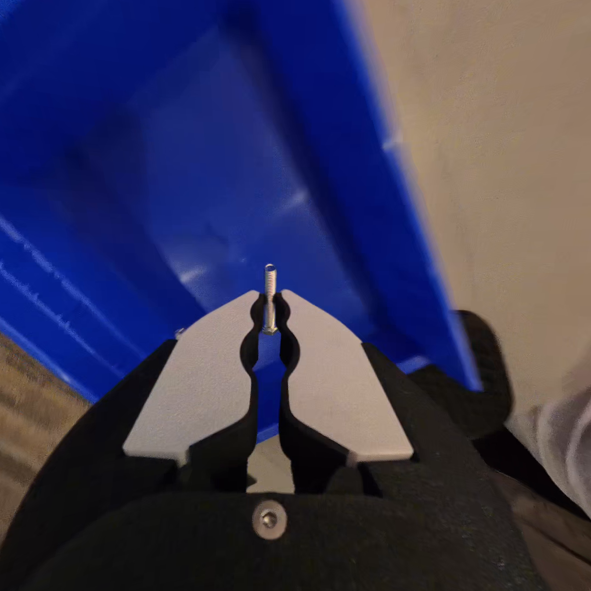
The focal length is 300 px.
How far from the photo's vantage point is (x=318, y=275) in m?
0.26

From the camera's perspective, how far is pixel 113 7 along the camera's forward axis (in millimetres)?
122

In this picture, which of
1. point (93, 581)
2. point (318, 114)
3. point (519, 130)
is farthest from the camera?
point (519, 130)

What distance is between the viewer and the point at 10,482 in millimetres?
1288

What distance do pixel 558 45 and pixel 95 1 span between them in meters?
0.27

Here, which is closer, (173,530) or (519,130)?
(173,530)

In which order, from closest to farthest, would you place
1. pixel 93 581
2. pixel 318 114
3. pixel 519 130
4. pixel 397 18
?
pixel 93 581, pixel 318 114, pixel 397 18, pixel 519 130

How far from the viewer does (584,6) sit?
211 mm

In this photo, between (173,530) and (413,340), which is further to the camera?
(413,340)

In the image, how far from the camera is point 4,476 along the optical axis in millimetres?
1271

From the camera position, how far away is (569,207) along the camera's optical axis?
10.54 inches

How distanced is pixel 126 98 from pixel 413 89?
191 millimetres

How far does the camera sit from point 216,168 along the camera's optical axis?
217mm

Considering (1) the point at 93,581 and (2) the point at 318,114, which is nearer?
(1) the point at 93,581

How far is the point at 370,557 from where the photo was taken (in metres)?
0.04

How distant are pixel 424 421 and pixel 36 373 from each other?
1465mm

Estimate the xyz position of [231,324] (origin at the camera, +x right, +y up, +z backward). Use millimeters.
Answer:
(-23, -11, -101)

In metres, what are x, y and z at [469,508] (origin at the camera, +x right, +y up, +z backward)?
(0.032, -0.040, -0.055)

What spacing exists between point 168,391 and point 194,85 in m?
0.20

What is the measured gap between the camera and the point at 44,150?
0.18 meters

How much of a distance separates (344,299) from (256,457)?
0.24m

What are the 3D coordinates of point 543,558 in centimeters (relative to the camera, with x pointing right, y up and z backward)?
(36.4, -39.3, -44.5)

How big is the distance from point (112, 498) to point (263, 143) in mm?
219
